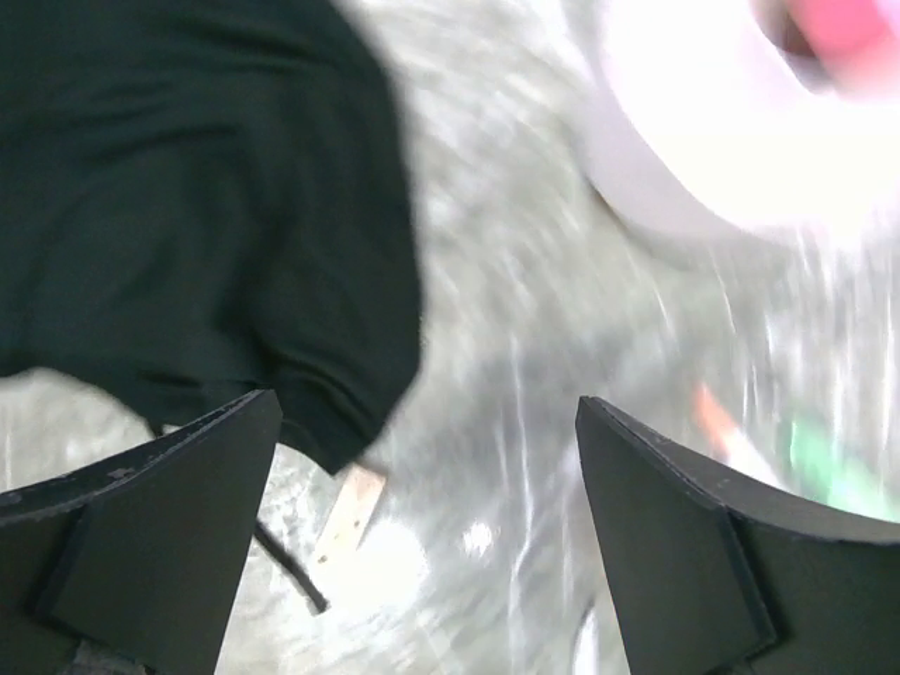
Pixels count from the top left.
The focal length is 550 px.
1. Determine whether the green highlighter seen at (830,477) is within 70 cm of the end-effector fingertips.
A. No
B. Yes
B.
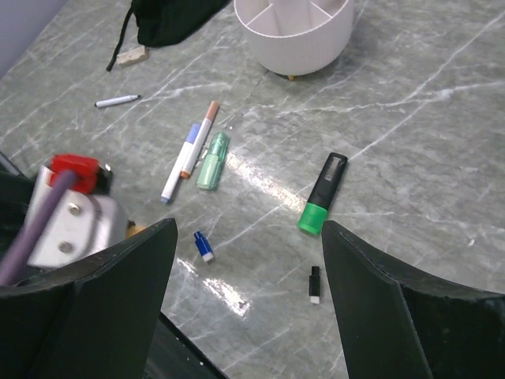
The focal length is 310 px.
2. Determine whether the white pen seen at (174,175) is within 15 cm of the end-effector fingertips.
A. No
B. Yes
A.
